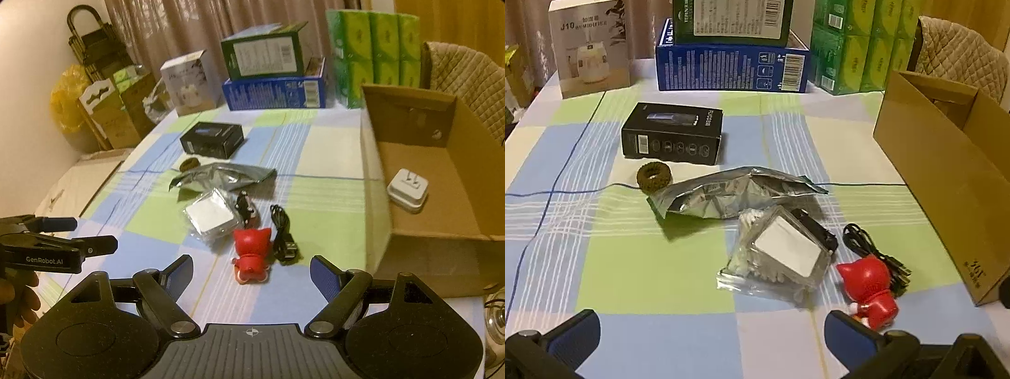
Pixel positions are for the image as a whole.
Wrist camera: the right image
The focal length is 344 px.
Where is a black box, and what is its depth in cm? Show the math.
Pixel: (673, 135)
Edge pixels: (621, 129), (722, 137)
Size in the image = √((722 - 621)² + (137 - 129)²) = 101 px
Real size ≈ 12.9 cm
Distance = focal length × real size / size in the image = 344 × 12.9 / 101 = 43.9 cm
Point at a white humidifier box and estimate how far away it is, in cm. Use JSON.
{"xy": [591, 49], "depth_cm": 51.7}
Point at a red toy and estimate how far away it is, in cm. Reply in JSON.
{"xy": [870, 290], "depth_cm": 28.2}
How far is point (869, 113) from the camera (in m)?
0.58
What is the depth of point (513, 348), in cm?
7.9
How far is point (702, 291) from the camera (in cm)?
31.8
